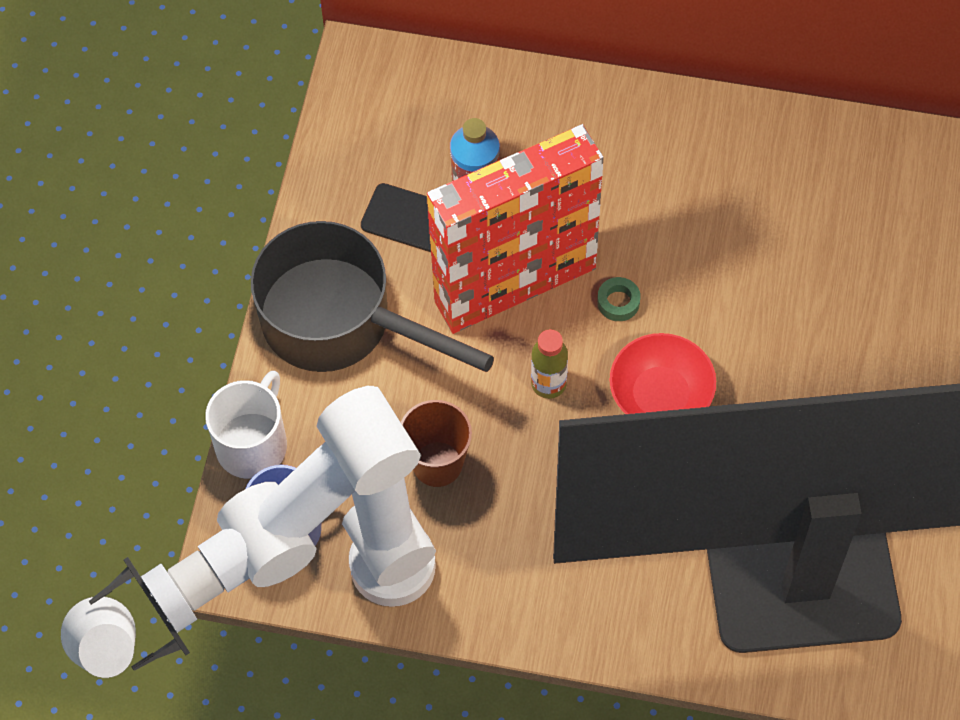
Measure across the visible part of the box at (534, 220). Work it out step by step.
Real size ≈ 22.8 cm
Opposite edges: (432, 266), (600, 192)
Size in the image = √((600 − 432)² + (266 − 192)²) = 184 px
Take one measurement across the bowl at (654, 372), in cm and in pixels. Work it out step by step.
Real size ≈ 12.8 cm
Opposite edges: (610, 376), (712, 367)
Size in the image = √((712 − 610)² + (376 − 367)²) = 102 px
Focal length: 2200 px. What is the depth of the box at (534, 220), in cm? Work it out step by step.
Depth = focal length × real size ÷ size in the image = 2200 × 22.8 ÷ 184 = 272.6 cm
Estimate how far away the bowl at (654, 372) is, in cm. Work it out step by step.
Depth = focal length × real size ÷ size in the image = 2200 × 12.8 ÷ 102 = 276.1 cm
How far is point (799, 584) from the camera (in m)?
2.60
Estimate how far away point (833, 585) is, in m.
2.61
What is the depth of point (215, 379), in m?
3.80
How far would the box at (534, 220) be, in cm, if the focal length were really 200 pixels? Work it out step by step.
Depth = focal length × real size ÷ size in the image = 200 × 22.8 ÷ 184 = 24.8 cm
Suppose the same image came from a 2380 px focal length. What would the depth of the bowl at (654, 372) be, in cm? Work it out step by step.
Depth = focal length × real size ÷ size in the image = 2380 × 12.8 ÷ 102 = 298.7 cm
